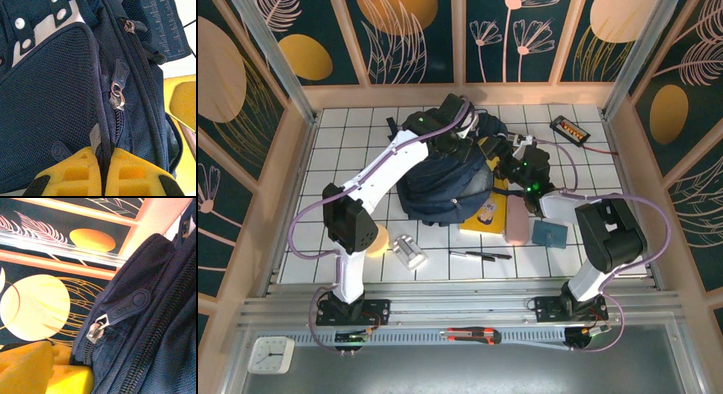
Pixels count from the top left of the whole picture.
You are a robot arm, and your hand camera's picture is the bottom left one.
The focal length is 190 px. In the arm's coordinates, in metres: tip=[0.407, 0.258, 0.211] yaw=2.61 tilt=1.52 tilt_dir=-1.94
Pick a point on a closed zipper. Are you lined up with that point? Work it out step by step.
Closed zipper: at (163, 321)
Spot straight below the gripper: (189, 359)
Gap right in the image ≈ 0.000 m
Gap up in the image ≈ 0.024 m
Image right, in the arm's axes = (cos(yaw), sin(yaw)) = (cos(2.61), sin(2.61)) = (-0.862, 0.507)
Image up, in the arm's axes = (-sin(yaw), cos(yaw)) = (-0.507, -0.862)
Move = gap right × image right + gap up × image up = 0.000 × (-0.862, 0.507) + 0.024 × (-0.507, -0.862) = (-0.012, -0.021) m
New position = tip + move = (0.407, 0.258) + (-0.012, -0.021) = (0.395, 0.237) m
Distance to move = √((-0.012)² + (-0.021)²) = 0.024 m
Lined up (within 0.02 m)? 0.024 ≥ 0.02, so no
